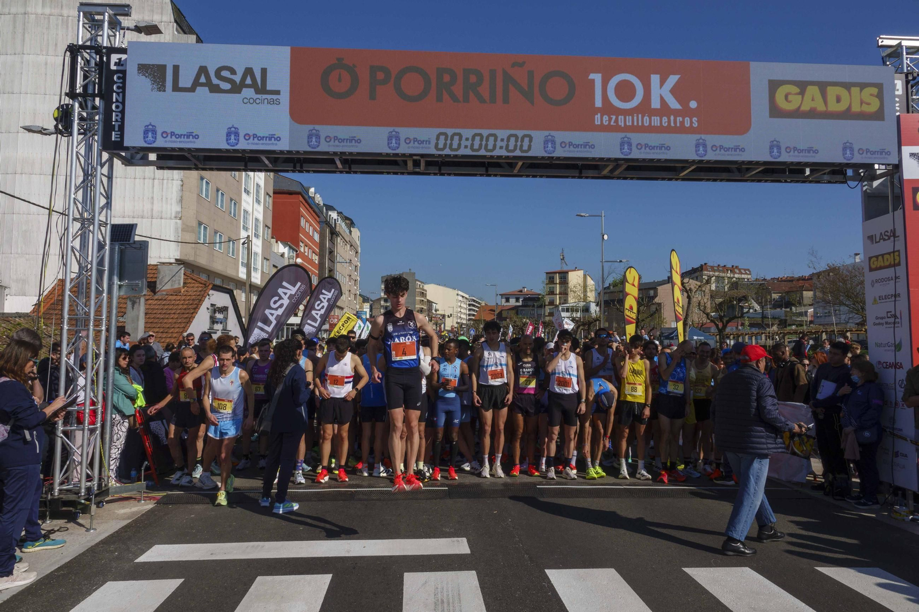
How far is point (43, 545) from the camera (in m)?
4.841
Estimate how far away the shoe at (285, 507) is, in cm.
596.3
